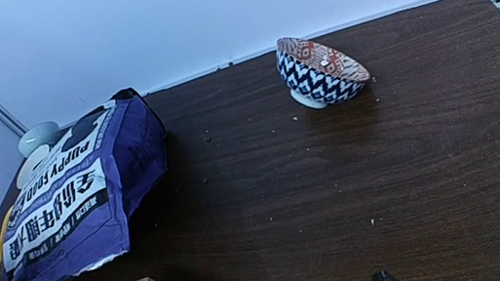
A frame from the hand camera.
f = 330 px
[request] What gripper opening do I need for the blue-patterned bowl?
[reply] About 3.8 in.
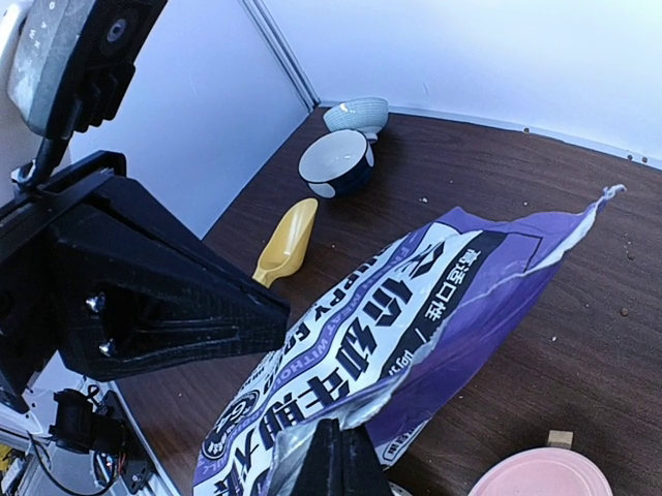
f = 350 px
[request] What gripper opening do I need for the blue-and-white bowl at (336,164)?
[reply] About 4.1 in.
